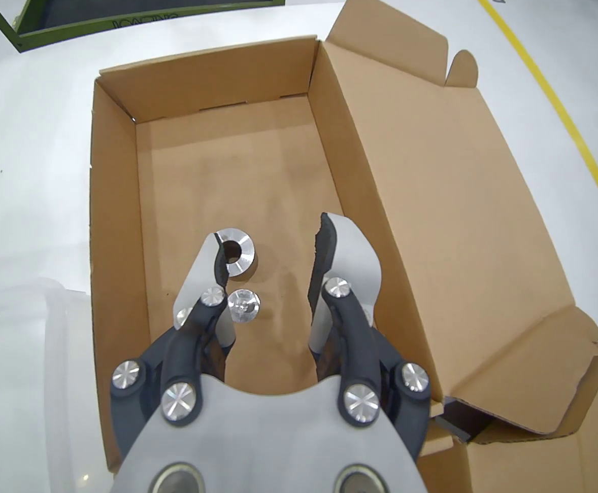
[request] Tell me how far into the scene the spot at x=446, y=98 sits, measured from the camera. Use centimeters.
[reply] 30.7 centimetres.
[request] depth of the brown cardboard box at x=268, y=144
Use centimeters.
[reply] 26.1 centimetres.
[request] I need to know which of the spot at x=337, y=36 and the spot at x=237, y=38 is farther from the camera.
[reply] The spot at x=237, y=38.
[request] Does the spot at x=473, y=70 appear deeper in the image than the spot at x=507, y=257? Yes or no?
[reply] Yes.
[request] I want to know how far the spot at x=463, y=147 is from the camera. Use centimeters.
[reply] 27.9 centimetres.
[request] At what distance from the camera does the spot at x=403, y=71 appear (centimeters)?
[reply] 27.6 centimetres.
